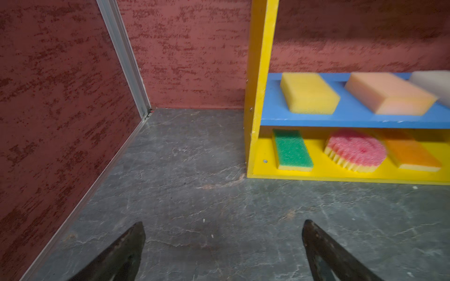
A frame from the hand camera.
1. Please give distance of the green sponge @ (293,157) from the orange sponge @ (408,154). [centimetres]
around 25.2 centimetres
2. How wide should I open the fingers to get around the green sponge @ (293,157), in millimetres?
around 73 millimetres
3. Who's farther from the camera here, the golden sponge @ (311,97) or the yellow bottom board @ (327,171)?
the yellow bottom board
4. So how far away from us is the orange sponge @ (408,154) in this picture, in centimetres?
around 34.4 centimetres
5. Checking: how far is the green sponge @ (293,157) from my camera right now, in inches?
around 13.5 inches
